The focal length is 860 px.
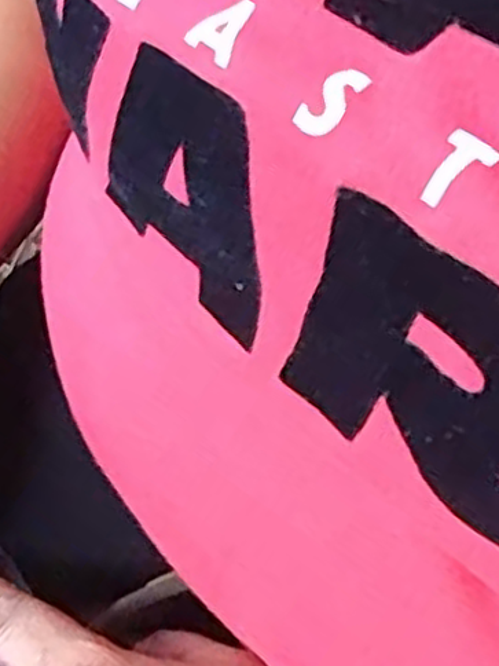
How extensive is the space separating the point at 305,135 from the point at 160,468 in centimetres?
12.1

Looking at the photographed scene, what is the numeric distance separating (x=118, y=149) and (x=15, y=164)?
123 mm

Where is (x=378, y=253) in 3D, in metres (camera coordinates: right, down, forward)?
(0.021, -0.013, 0.142)

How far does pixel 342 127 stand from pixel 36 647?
172mm

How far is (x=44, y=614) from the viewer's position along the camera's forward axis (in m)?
0.247

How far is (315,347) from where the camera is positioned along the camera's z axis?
0.166 m

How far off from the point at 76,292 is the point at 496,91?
0.155 meters

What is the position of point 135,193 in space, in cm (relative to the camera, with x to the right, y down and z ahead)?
(-2.6, -3.2, 19.0)

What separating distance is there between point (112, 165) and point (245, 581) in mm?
111

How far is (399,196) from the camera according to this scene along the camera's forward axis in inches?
5.20

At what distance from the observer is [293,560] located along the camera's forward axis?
21.0 cm

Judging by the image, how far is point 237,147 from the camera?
155 millimetres

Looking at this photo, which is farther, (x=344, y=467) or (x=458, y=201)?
(x=344, y=467)

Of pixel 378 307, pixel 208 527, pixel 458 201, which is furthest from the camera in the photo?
pixel 208 527

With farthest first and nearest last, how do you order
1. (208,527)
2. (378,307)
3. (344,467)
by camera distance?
(208,527) → (344,467) → (378,307)

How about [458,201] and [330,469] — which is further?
[330,469]

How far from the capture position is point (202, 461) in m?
0.214

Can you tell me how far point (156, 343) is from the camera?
21.3cm

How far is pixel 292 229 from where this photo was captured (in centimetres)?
15.5

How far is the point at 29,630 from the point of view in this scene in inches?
9.53

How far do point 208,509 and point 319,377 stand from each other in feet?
0.230

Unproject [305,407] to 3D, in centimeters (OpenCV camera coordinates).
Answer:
(1.1, 1.4, 17.3)
